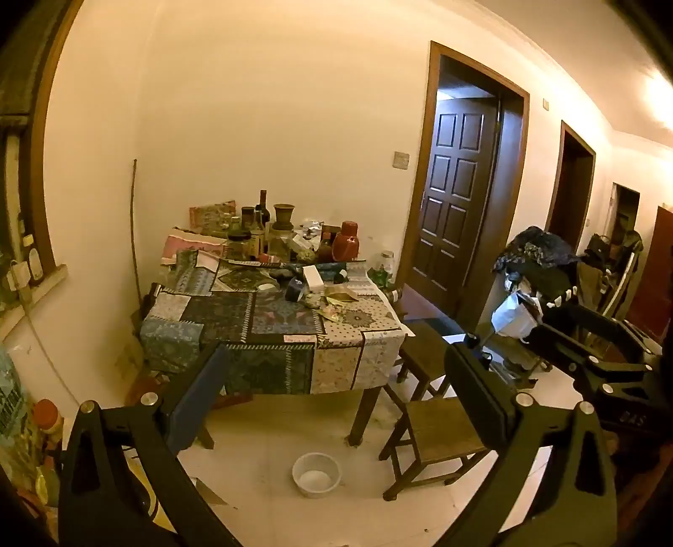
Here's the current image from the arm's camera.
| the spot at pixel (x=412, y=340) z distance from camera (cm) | 114.6 |
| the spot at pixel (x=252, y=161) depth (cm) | 112.7 |
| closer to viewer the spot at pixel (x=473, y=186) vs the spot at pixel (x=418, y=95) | spot at pixel (x=418, y=95) |
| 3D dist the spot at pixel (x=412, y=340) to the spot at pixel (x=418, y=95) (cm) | 127.9 |
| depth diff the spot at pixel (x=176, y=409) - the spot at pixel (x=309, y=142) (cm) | -107.8 |
